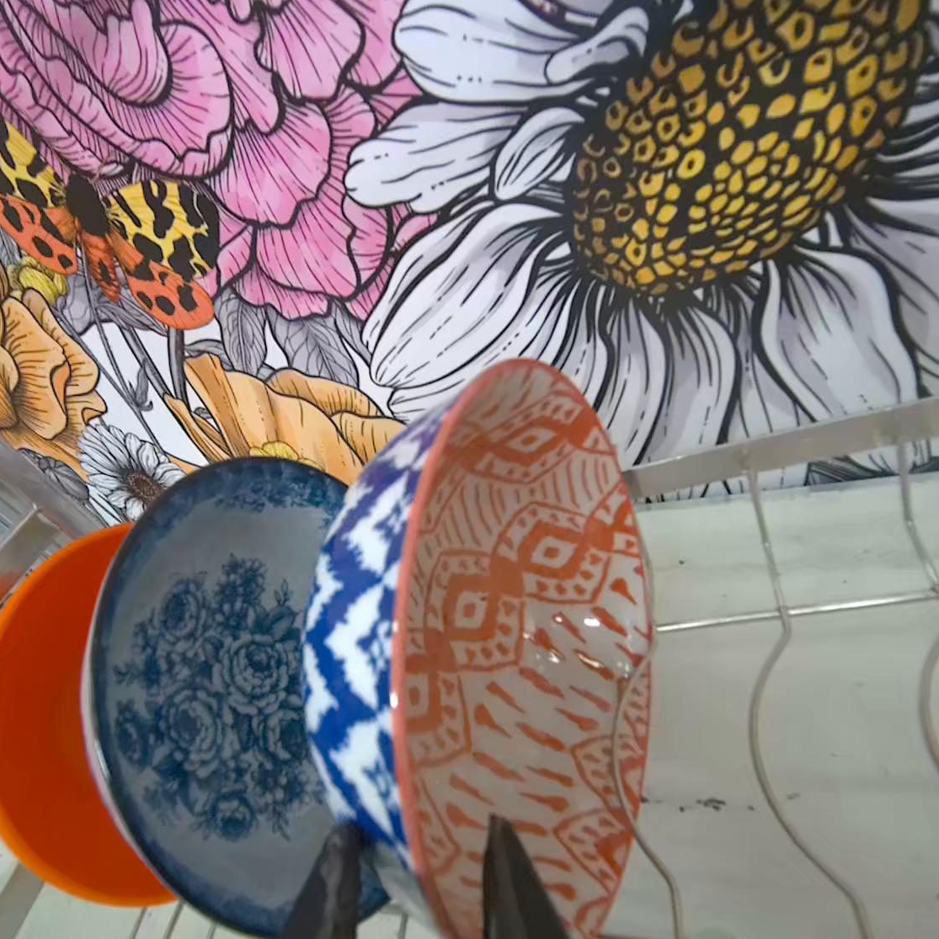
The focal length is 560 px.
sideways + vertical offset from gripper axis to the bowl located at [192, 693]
left: 0.067 m, down: 0.029 m
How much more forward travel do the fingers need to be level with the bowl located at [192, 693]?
about 0.071 m
